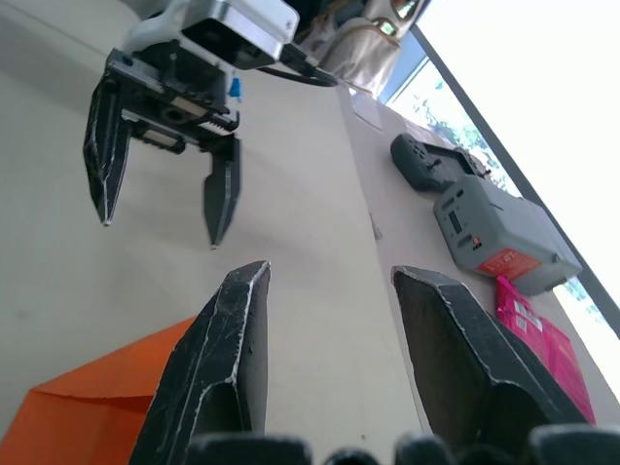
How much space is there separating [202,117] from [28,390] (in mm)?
164

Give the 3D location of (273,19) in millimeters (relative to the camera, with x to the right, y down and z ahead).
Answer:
(-19, -106, 188)

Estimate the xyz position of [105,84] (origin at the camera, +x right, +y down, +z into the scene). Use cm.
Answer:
(-11.1, -8.0, 20.3)

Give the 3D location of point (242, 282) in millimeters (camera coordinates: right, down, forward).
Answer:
(-14, 10, 80)

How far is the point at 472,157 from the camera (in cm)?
73.9

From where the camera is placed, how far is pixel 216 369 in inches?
2.38

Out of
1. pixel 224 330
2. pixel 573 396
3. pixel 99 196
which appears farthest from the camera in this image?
pixel 573 396

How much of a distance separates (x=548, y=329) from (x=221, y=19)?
0.58 metres

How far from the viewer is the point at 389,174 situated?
1.942ft

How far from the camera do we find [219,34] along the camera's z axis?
18.6 centimetres

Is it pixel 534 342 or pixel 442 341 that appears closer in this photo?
pixel 442 341

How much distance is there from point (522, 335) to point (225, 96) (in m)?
0.47

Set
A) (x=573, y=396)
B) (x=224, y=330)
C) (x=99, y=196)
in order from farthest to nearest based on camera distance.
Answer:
(x=573, y=396) > (x=99, y=196) > (x=224, y=330)

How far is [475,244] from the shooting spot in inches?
20.39

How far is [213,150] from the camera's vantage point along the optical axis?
25.3cm

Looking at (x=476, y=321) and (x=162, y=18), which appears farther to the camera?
(x=162, y=18)

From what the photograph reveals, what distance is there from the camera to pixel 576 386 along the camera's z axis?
0.49m

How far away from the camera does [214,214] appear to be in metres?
0.23

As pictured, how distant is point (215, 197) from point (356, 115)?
0.49 m

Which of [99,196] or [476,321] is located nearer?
[476,321]

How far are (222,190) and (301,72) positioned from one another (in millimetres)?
84

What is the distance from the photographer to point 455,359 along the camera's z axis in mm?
68

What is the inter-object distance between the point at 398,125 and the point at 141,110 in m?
0.64
